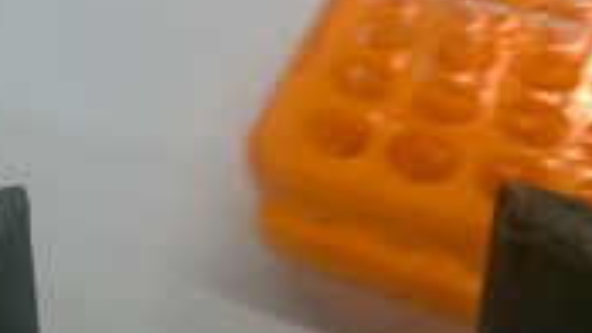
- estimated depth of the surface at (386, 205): 183 mm
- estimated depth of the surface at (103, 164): 246 mm
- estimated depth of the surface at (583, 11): 235 mm
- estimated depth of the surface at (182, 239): 227 mm
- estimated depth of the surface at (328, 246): 203 mm
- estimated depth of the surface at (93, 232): 226 mm
